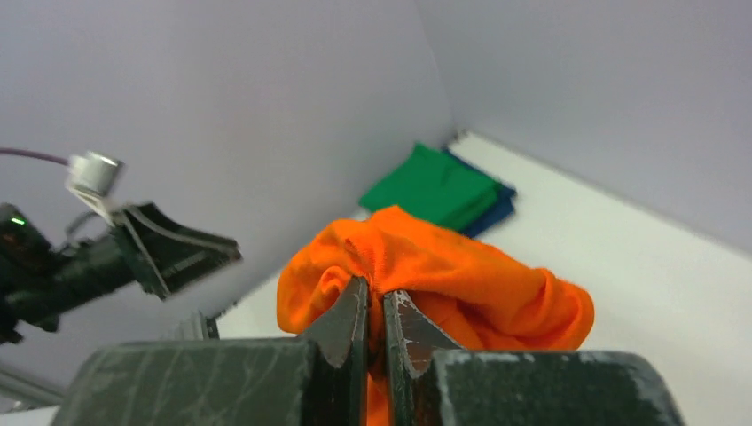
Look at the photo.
Should the hand be moved left or right to match up with the orange cloth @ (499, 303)? Answer: right
